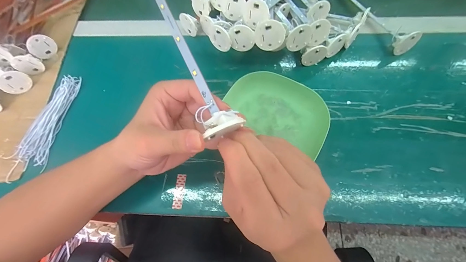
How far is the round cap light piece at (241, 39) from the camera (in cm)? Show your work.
Endpoints: (241, 24), (241, 51)
True size ≈ 3.9 cm
Size in the image = 51 − 24 = 27 px
Focal length ≈ 200 px
Depth = focal length × true size / size in the image = 200 × 3.9 / 27 = 28.9 cm
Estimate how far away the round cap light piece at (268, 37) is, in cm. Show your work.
Endpoints: (254, 35), (285, 35)
True size ≈ 4.0 cm
Size in the image = 285 − 254 = 31 px
Depth = focal length × true size / size in the image = 200 × 4.0 / 31 = 25.8 cm
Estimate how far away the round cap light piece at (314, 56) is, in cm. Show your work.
Endpoints: (301, 60), (327, 50)
True size ≈ 4.4 cm
Size in the image = √((327 − 301)² + (60 − 50)²) = 28 px
Depth = focal length × true size / size in the image = 200 × 4.4 / 28 = 31.4 cm
